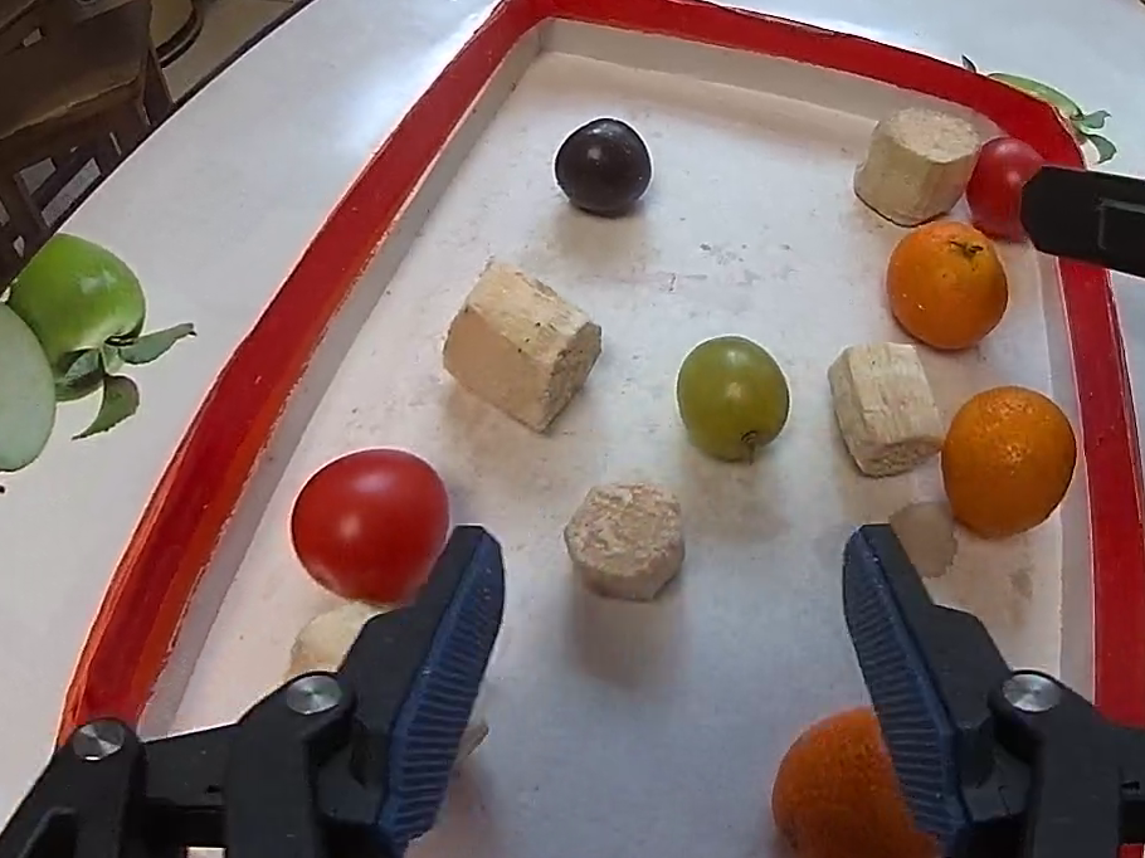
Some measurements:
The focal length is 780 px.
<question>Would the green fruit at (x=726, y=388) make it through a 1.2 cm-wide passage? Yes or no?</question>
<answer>No</answer>
